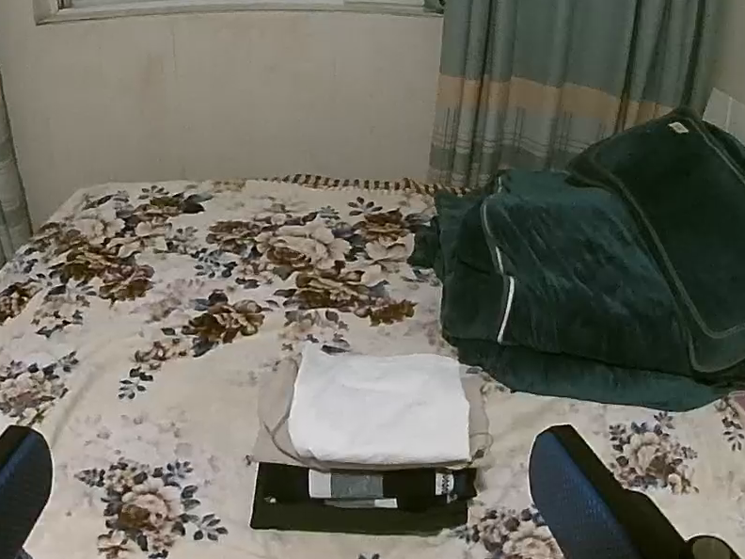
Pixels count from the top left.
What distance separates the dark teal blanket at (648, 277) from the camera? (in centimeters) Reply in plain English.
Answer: Measured from the camera, the dark teal blanket at (648, 277) is 71.2 centimeters away.
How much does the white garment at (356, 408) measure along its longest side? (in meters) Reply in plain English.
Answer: A ruler laid along the white garment at (356, 408) would read about 0.172 meters.
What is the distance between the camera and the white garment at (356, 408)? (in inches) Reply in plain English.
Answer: The range from the camera to the white garment at (356, 408) is 21.2 inches.
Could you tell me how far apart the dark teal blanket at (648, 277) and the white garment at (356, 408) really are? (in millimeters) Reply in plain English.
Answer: The vector from the dark teal blanket at (648, 277) to the white garment at (356, 408) has a length of 495 millimeters.
